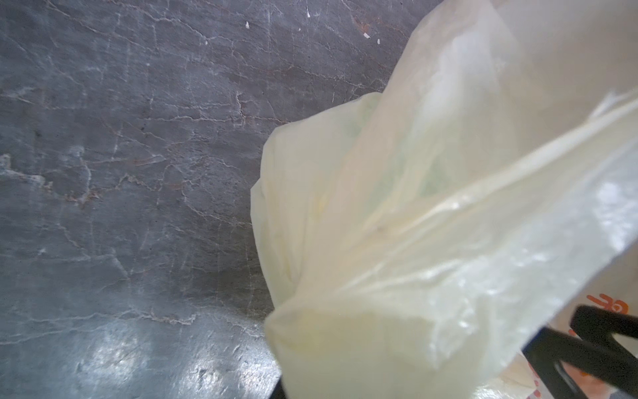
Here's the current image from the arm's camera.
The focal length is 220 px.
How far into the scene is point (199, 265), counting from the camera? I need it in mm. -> Approx. 132 mm
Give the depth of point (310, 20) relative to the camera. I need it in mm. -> Approx. 182 mm
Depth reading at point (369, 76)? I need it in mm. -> Approx. 204 mm
